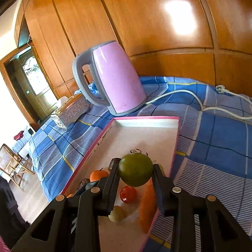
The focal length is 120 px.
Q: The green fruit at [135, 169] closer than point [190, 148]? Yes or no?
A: Yes.
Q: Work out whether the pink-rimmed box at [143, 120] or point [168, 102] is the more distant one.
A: Point [168, 102].
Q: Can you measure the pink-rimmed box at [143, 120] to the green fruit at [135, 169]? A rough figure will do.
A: About 8 in.
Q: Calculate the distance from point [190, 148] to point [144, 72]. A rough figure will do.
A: About 16 in.
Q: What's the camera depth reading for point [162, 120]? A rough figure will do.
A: About 10 in.
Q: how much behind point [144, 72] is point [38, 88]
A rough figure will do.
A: About 101 in.
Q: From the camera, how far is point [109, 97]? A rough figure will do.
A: About 14 in.
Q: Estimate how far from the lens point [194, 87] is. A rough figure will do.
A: About 14 in.
